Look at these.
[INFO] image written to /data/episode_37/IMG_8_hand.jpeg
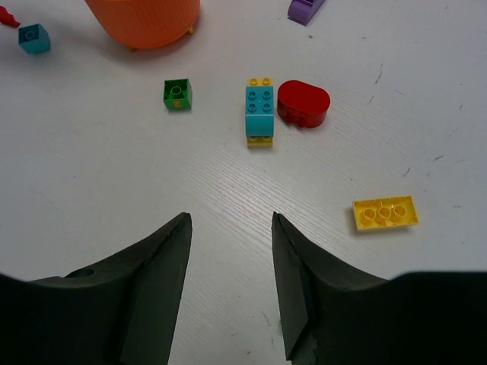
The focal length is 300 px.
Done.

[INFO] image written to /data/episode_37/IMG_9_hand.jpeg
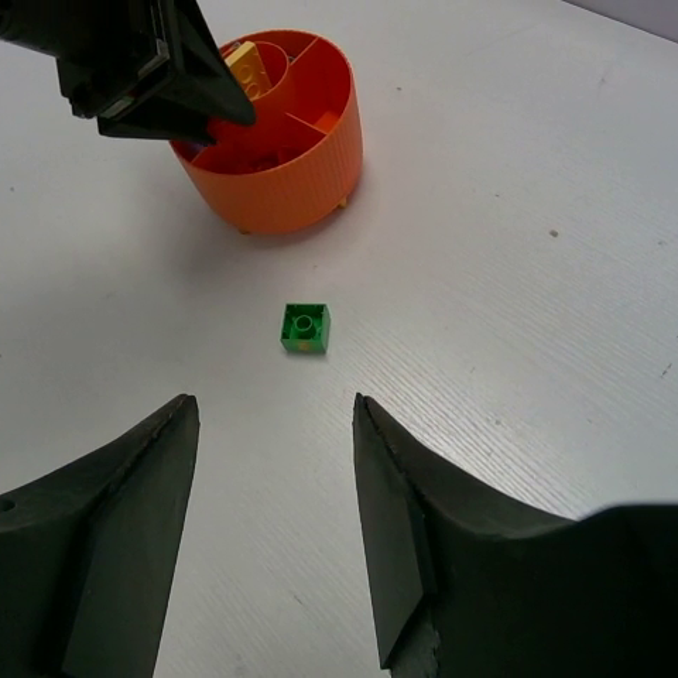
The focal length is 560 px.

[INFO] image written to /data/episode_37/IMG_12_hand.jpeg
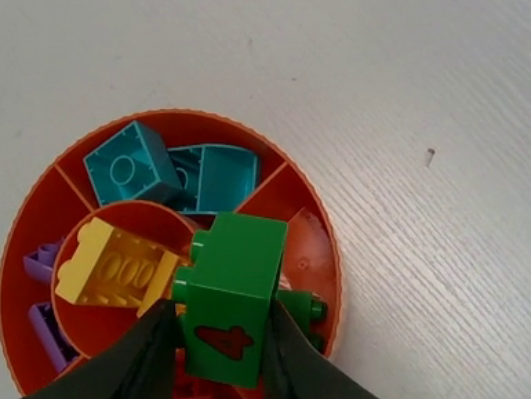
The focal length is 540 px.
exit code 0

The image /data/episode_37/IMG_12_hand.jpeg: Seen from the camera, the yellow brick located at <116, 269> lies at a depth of 205 mm.
